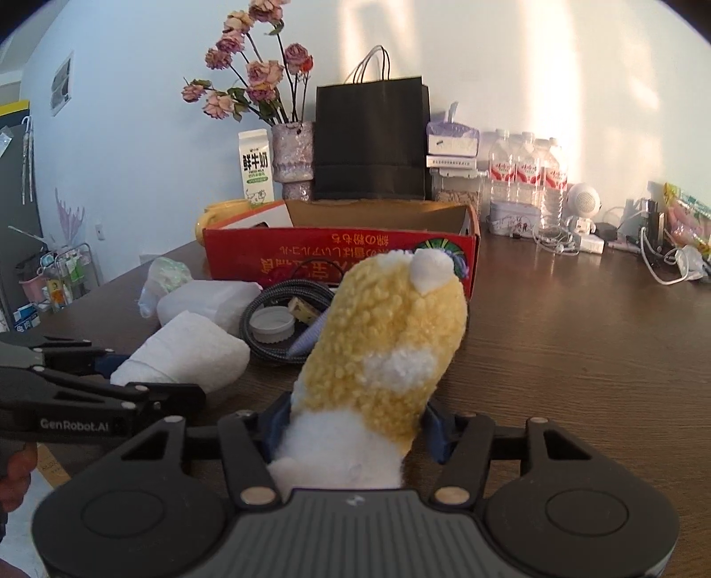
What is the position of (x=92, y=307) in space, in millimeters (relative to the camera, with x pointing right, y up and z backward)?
(-386, 21, -369)

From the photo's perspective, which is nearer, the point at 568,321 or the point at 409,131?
the point at 568,321

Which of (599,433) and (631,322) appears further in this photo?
(631,322)

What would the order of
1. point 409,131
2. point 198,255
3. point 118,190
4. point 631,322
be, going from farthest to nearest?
point 118,190 > point 409,131 > point 198,255 > point 631,322

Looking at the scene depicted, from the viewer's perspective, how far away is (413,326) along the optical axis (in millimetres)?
109

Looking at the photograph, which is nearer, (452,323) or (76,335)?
(452,323)

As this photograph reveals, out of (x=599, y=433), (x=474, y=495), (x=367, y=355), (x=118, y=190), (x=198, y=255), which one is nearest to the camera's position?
(x=474, y=495)

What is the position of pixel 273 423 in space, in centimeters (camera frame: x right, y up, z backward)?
(-2.7, -3.2, -10.0)

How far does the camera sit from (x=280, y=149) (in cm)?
69.3

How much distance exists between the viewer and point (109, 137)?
100.5cm

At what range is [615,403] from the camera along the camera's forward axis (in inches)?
7.19

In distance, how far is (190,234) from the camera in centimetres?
107.6

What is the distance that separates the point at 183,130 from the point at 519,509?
4.119ft

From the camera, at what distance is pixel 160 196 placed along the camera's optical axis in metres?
1.050

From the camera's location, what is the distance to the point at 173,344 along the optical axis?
0.188m

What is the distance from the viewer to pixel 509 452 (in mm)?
86

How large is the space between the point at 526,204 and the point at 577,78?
36.9cm

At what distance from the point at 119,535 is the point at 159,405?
0.131 m

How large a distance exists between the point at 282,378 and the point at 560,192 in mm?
700

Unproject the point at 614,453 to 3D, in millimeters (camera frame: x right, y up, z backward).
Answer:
(159, -82, -146)

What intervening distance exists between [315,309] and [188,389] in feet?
0.438

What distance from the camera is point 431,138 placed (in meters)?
0.565

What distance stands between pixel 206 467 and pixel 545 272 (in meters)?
0.461
